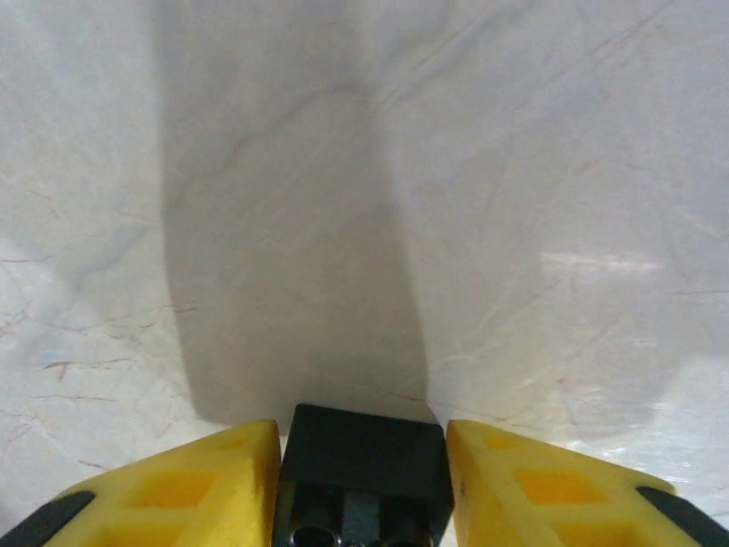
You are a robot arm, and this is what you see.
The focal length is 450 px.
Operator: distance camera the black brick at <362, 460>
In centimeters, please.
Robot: In this image, the depth of the black brick at <362, 460> is roughly 8.4 cm.
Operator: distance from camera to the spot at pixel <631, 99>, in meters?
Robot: Looking through the camera, the spot at pixel <631, 99> is about 0.065 m away.
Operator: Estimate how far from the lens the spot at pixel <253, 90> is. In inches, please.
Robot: The depth of the spot at pixel <253, 90> is 2.7 in.
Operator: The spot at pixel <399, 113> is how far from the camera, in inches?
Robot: From where the picture was taken, the spot at pixel <399, 113> is about 2.7 in away.
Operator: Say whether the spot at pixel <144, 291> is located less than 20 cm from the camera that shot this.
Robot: yes
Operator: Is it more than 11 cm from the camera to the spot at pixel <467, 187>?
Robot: no
